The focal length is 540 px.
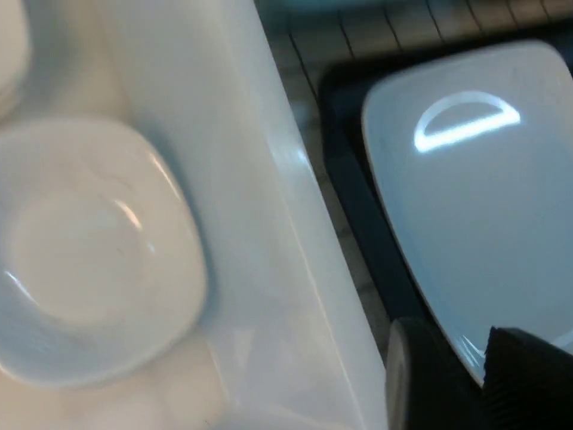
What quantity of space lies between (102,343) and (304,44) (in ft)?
0.869

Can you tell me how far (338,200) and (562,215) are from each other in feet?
0.702

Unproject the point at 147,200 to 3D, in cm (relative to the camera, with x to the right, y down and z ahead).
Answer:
(-7.6, -0.8, 29.2)

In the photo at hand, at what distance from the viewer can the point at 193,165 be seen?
0.950 feet

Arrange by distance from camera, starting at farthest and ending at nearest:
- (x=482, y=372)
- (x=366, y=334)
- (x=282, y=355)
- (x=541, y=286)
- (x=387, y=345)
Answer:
(x=541, y=286) → (x=387, y=345) → (x=282, y=355) → (x=366, y=334) → (x=482, y=372)

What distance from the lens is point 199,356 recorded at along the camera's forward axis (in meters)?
0.333

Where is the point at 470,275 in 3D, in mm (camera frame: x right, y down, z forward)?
(142, 46, 424)

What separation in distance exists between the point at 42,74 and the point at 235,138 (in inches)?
6.58

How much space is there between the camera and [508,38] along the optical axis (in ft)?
1.627

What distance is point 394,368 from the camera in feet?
0.316

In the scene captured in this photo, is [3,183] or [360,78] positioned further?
[360,78]

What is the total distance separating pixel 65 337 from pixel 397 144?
274 millimetres

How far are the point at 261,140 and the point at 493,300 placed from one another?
0.282 m

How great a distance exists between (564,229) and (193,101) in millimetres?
359

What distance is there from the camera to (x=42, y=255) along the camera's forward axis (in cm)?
27.9

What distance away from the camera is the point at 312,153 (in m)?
0.396

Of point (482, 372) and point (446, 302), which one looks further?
point (446, 302)

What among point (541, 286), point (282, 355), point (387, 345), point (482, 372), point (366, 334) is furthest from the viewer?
point (541, 286)

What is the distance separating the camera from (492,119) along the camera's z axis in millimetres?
470

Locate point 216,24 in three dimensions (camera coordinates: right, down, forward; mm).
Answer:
(-29, -79, 224)

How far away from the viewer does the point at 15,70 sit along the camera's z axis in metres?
0.290

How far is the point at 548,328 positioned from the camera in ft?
1.441

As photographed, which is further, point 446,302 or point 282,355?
point 446,302
